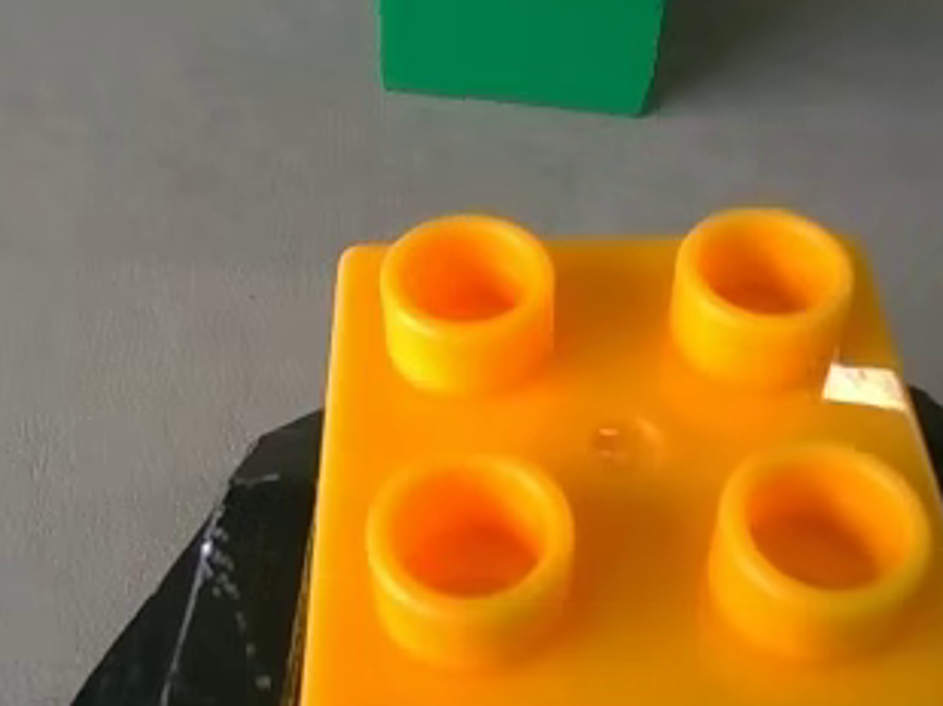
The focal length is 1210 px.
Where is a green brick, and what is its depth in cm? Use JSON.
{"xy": [503, 28], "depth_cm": 13.6}
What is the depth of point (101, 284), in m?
0.121
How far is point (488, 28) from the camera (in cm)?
13.7
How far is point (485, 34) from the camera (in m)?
0.137
